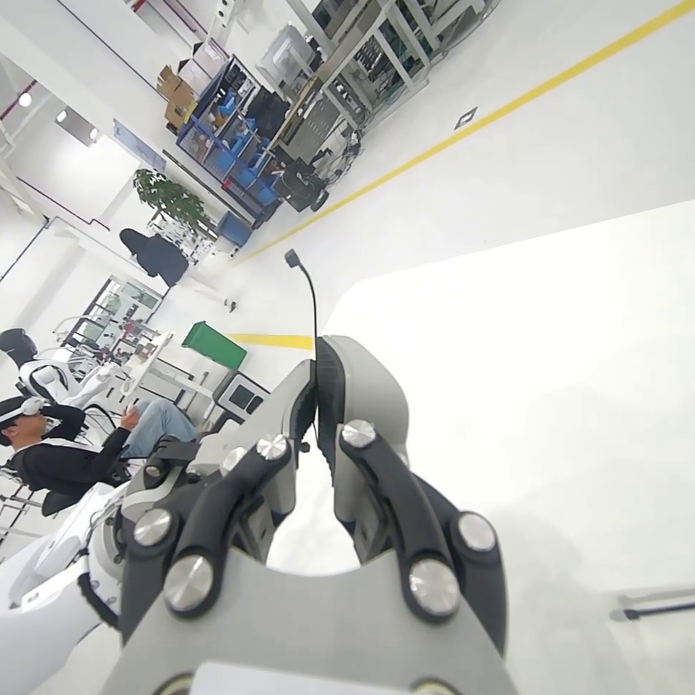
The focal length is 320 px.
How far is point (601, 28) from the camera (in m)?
1.532
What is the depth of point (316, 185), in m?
3.576
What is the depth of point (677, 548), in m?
0.165
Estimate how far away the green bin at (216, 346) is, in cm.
256.5
